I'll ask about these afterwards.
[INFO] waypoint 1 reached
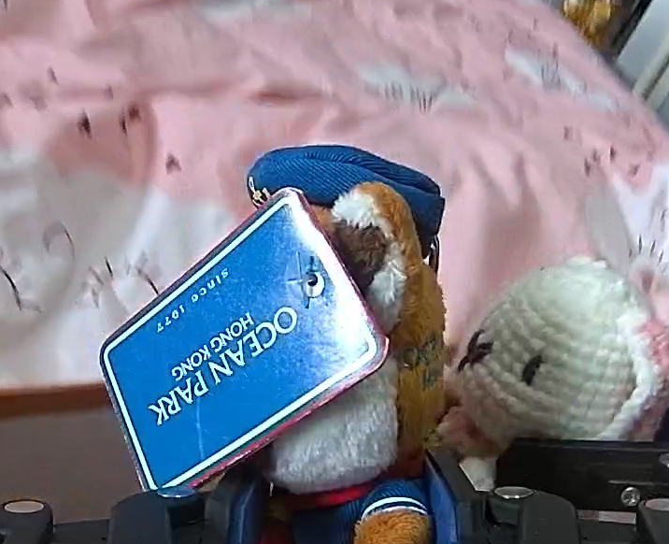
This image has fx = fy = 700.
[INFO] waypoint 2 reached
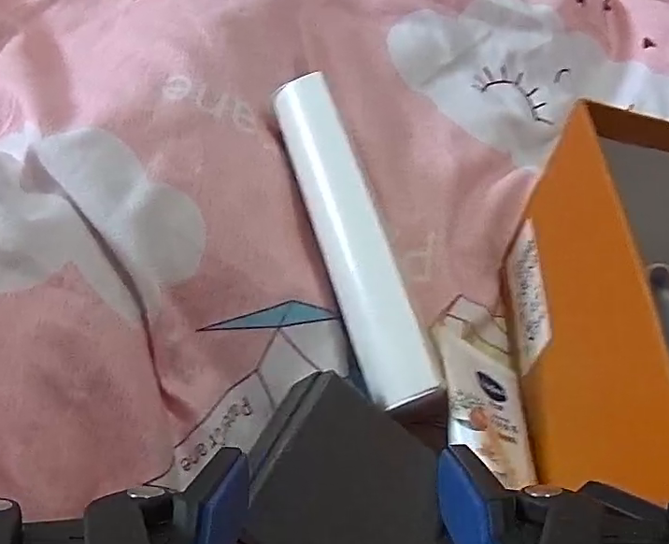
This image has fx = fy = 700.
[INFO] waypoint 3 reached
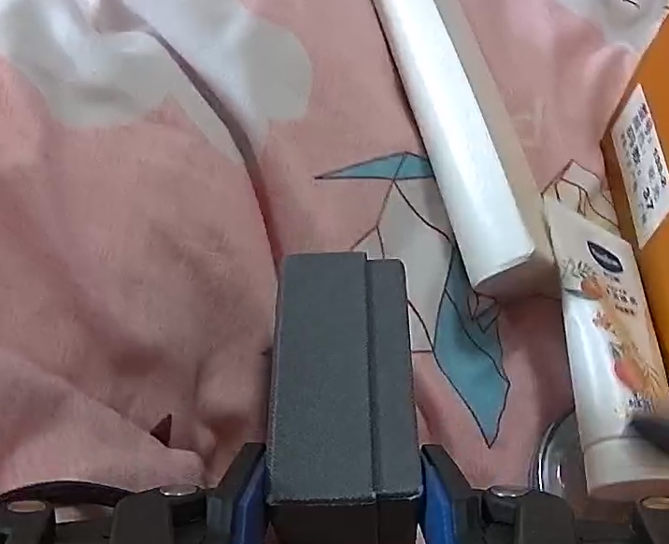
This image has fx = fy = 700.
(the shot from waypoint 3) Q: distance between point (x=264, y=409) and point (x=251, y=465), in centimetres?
7.7 centimeters
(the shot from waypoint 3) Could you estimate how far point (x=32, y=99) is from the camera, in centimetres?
17.9 centimeters
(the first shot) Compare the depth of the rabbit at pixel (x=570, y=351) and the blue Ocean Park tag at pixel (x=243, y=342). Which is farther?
the rabbit
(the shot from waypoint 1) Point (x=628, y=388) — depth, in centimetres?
15.8 centimeters
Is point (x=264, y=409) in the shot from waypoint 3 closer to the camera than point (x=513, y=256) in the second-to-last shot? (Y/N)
Y
